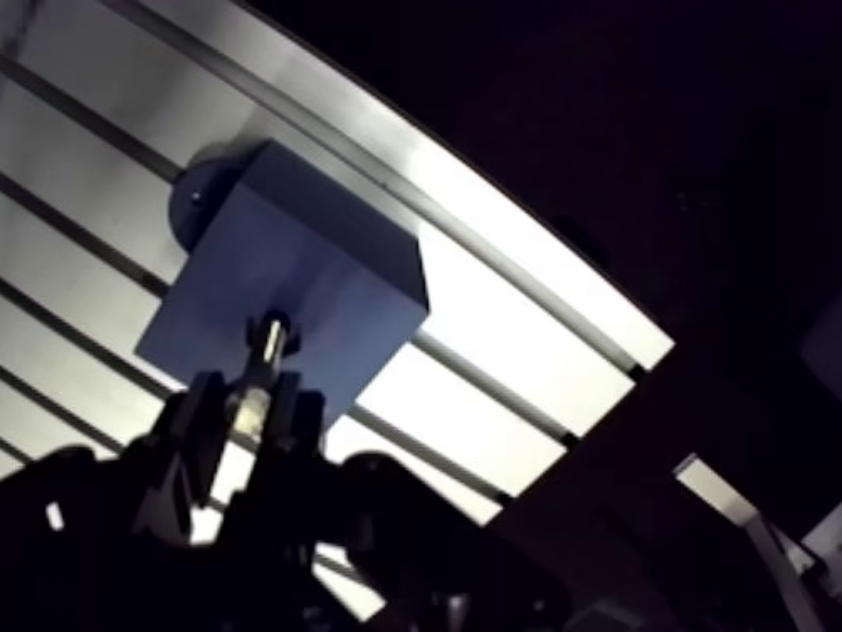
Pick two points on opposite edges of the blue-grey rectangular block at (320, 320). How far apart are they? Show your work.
Actual size ~ 7.3 cm
Opposite edges: (199, 243), (386, 362)
Apparent size = sqrt((386 - 199)**2 + (362 - 243)**2) = 222 px
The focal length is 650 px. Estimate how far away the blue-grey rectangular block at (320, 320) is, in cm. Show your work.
Depth = focal length * actual size / apparent size = 650 * 7.3 / 222 = 21.4 cm
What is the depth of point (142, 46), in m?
0.230
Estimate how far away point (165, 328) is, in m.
0.211
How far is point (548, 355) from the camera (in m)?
0.294
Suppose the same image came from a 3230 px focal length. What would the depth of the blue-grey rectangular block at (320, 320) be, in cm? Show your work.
Depth = focal length * actual size / apparent size = 3230 * 7.3 / 222 = 106.2 cm
